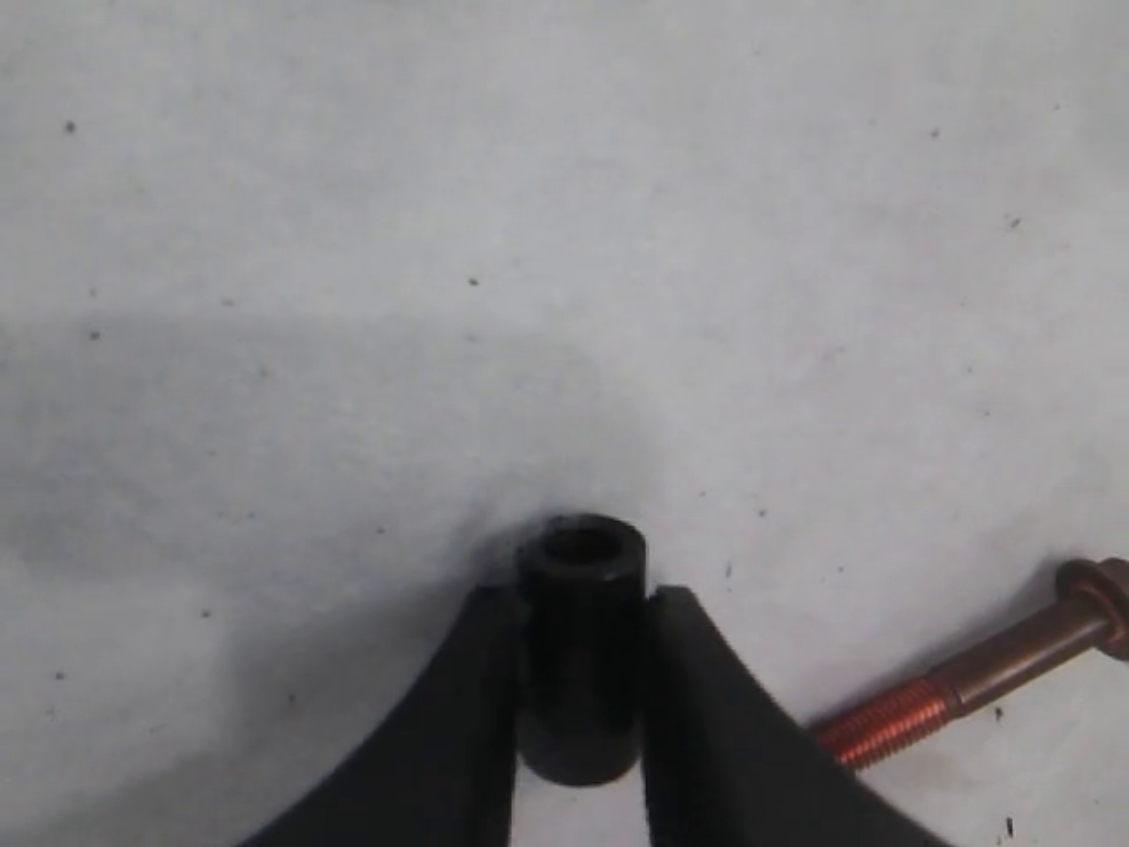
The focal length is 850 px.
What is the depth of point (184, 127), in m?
0.090
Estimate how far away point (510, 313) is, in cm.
10.9
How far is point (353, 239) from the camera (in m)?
0.099
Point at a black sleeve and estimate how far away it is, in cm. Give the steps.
Position in the image: (581, 671)
Edges: (581, 514), (581, 786)
Apparent size = 786 - 514 = 272 px
True size ~ 3.5 cm
Distance from the camera = focal length * true size / apparent size = 850 * 3.5 / 272 = 10.9 cm
